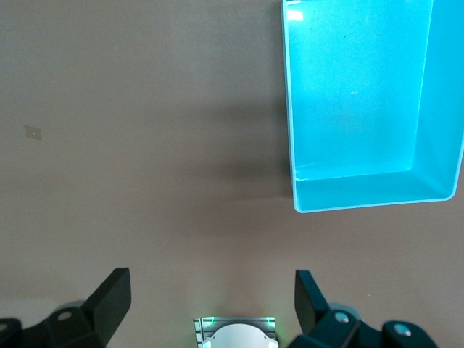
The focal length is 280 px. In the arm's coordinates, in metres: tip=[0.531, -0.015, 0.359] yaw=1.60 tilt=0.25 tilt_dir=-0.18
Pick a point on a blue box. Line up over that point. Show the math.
Blue box: pixel (374, 67)
Going straight down, the gripper lands at: (236, 137)
Gap right in the image ≈ 0.226 m
Gap up in the image ≈ 0.117 m
Image right, in the arm's axes = (cos(yaw), sin(yaw)) = (cos(1.60), sin(1.60)) = (-0.029, 1.000)
Image up, in the arm's axes = (-sin(yaw), cos(yaw)) = (-1.000, -0.029)
Move = gap right · image right + gap up · image up = 0.226 · (-0.029, 1.000) + 0.117 · (-1.000, -0.029) = (-0.124, 0.223) m
New position = tip + move = (0.531, -0.015) + (-0.124, 0.223) = (0.407, 0.208) m
Distance to move = √((-0.124)² + 0.223²) = 0.255 m
Lined up before moving (within 0.02 m)? 0.255 ≥ 0.02, so no
